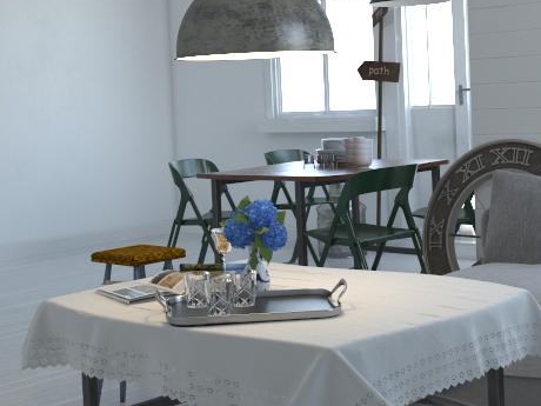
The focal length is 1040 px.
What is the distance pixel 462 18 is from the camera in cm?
887

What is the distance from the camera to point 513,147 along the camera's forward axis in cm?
599

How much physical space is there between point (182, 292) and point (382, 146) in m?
5.93

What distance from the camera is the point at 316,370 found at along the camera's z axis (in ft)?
9.92

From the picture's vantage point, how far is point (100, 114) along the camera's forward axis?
35.3 feet

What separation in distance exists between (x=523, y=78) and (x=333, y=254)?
3.59m

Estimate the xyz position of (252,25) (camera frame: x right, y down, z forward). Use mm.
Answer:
(-62, -602, 3505)

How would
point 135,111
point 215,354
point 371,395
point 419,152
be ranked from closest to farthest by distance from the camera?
point 371,395
point 215,354
point 419,152
point 135,111

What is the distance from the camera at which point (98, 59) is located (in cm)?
1070

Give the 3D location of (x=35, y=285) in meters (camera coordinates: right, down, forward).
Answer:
(-1.90, 0.67, 8.46)

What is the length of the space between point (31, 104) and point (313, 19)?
22.9 feet

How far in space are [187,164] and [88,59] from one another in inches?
122

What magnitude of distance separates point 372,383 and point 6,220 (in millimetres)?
7406

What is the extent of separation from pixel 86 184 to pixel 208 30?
7.31 m

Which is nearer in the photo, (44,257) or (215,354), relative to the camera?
(215,354)

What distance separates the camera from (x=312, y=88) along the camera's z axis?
10.2 metres

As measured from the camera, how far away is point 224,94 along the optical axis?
10.9 metres

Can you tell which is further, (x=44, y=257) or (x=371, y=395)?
(x=44, y=257)

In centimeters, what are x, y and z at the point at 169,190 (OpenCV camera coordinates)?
(-111, -14, 1151)

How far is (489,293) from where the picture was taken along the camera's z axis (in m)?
3.74

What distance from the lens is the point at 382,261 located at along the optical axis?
8959mm

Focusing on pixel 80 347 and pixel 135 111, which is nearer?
pixel 80 347

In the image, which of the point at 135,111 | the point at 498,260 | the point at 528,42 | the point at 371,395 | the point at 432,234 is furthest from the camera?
the point at 135,111
